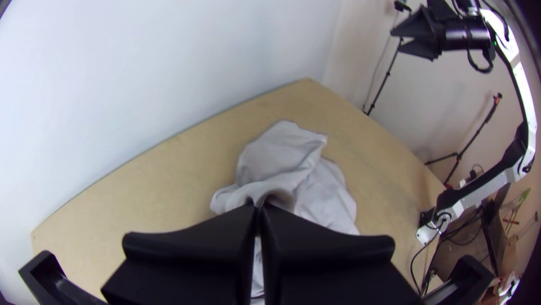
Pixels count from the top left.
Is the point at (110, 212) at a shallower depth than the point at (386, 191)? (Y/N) Y
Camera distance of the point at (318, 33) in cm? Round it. 70
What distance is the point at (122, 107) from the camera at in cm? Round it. 36
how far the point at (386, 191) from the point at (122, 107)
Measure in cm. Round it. 70
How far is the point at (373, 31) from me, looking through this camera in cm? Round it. 109
